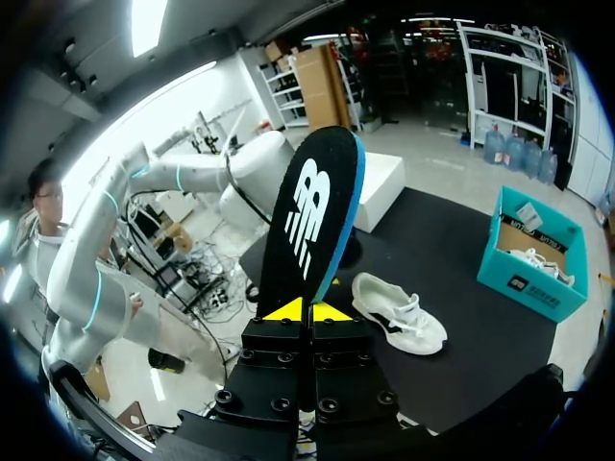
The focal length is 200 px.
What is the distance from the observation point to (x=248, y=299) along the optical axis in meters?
1.53

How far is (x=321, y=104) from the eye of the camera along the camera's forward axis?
3114 millimetres

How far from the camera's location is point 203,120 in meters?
1.28

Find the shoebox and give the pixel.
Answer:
(524, 283)

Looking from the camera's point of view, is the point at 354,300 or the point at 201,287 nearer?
the point at 354,300

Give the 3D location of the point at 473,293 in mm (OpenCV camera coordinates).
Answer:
(460, 187, 410)

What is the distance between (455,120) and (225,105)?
4832mm

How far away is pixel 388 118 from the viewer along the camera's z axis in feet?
11.24

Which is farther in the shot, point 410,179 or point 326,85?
point 326,85

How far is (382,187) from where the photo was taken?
660mm

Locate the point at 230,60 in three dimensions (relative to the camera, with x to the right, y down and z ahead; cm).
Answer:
(-190.1, -401.1, 338.8)

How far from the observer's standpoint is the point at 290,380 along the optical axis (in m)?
0.06

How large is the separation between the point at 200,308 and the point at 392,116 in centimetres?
450.7

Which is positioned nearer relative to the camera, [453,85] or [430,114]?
[453,85]

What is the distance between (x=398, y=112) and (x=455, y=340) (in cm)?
452.1

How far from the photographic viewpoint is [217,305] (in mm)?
1649

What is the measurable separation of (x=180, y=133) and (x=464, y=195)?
102.06 inches

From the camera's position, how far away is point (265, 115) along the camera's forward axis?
4.57 meters

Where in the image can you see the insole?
[307,221]
